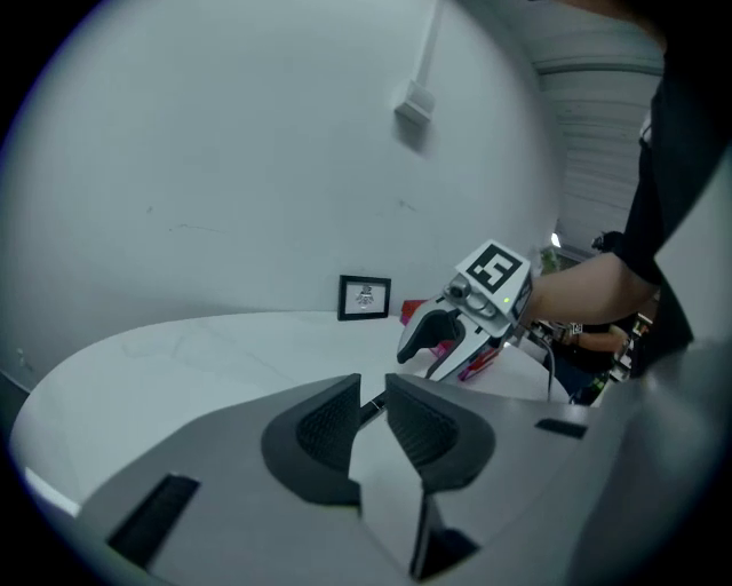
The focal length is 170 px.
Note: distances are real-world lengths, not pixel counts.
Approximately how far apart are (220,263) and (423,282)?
57.2cm

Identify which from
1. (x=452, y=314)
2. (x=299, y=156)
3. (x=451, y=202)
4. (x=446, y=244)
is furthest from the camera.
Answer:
(x=446, y=244)

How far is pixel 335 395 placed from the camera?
0.08m

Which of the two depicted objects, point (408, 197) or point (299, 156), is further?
point (408, 197)

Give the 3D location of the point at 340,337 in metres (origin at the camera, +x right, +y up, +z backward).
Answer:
(-0.061, -0.100, -0.371)

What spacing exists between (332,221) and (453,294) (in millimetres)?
296

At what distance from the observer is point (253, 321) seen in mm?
338

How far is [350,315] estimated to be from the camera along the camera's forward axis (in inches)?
17.42

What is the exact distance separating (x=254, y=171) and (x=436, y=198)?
0.47 metres

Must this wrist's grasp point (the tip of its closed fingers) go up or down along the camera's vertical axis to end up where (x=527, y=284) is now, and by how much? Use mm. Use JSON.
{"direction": "up", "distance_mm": 62}

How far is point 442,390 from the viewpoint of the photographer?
75 millimetres

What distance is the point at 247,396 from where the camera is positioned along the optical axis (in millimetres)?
190

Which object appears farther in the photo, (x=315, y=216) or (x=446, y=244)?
(x=446, y=244)

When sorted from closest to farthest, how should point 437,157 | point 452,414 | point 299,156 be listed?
1. point 452,414
2. point 299,156
3. point 437,157

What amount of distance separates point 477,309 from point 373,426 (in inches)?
8.14

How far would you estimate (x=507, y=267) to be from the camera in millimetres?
166

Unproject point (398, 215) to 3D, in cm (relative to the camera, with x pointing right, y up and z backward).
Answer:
(8.2, 20.1, -43.1)

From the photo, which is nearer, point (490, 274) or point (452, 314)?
point (490, 274)

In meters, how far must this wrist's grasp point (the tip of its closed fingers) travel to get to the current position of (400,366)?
0.24

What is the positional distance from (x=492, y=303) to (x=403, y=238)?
331 millimetres

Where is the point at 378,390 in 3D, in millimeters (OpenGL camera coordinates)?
(17, -164, -263)

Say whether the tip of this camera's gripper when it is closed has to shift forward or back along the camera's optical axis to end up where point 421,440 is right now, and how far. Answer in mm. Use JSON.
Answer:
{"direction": "back", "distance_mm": 43}

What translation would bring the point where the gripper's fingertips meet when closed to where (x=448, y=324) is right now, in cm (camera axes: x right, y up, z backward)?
(10.7, 0.7, -11.9)

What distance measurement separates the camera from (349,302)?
17.23 inches

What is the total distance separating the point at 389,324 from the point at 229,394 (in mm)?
390

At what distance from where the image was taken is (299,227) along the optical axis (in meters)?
0.34

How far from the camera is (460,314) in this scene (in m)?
0.22
